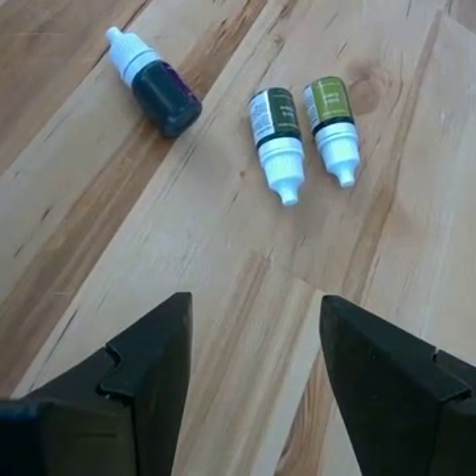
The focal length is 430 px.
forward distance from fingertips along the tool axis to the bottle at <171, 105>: 7.8cm.
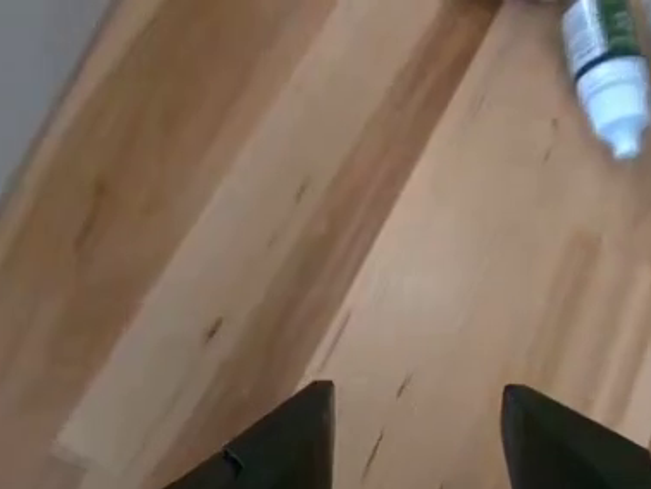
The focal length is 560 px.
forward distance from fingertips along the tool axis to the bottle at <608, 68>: 7.4cm.
